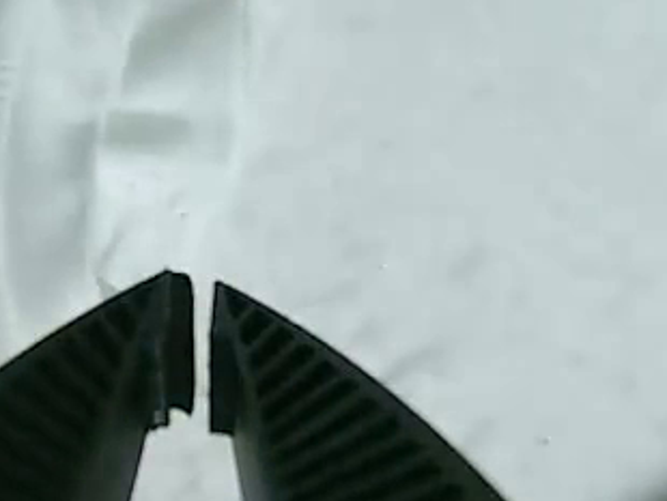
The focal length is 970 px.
1. Work out how far the point at (106, 280) is from the camera's viewpoint.
20.7 cm
2. Work out how far the point at (500, 20) is from the camera's viewpoint.
20.7 cm
3. Work out how far the point at (571, 89) is from the camera's viewpoint.
21.4 cm
